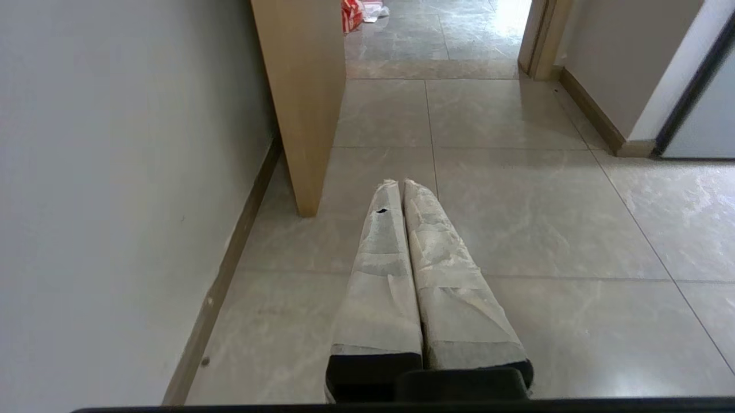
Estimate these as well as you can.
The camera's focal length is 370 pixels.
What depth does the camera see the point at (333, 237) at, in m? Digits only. 1.12
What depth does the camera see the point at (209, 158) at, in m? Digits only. 0.91
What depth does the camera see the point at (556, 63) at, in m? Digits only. 1.80
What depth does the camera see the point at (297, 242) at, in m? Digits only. 1.11
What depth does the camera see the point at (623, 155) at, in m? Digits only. 1.38
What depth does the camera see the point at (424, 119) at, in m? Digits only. 1.61
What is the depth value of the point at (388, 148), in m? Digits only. 1.46
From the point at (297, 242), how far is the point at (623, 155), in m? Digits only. 1.22
